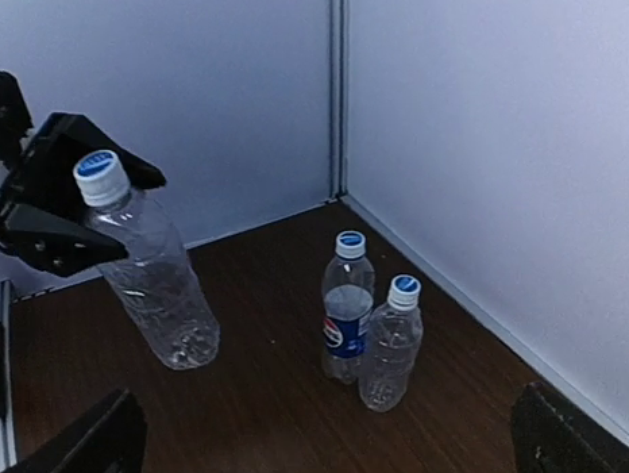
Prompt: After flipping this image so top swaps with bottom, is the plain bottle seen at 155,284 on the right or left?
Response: left

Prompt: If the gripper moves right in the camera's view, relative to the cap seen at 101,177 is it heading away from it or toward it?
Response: away from it

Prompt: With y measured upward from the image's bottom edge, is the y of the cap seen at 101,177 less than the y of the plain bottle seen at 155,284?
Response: no

